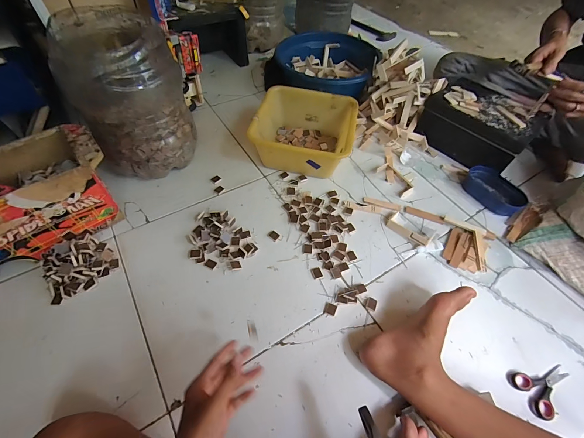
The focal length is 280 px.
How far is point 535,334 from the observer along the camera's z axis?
565 mm

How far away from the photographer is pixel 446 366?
529mm

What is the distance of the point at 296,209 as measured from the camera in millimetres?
711

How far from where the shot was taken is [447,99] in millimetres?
799

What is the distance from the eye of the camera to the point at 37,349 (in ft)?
1.691

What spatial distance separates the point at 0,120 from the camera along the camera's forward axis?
0.714 metres

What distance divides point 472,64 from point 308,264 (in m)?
0.897

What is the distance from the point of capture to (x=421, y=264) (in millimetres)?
646

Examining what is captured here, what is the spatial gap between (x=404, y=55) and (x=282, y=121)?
39.6cm

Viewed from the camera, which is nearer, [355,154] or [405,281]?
[405,281]

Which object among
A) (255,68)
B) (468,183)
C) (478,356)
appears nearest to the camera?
(478,356)

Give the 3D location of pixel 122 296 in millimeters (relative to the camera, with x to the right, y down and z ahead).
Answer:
(-341, 156, 564)

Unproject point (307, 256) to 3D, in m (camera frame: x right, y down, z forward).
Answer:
(0.035, 0.086, 0.643)

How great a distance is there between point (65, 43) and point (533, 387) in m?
1.118

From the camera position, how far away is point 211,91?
1026mm

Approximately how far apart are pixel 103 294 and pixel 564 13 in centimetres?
142.7

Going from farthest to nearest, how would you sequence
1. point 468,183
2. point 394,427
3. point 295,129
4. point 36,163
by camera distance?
point 295,129 > point 468,183 > point 36,163 > point 394,427

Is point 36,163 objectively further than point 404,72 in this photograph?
No

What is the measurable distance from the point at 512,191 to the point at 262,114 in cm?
69.4

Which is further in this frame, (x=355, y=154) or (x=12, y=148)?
(x=355, y=154)

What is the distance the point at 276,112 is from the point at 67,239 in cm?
62.0

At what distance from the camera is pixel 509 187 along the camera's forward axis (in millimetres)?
741

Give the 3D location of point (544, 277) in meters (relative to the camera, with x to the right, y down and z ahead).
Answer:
(0.573, 0.132, 0.635)
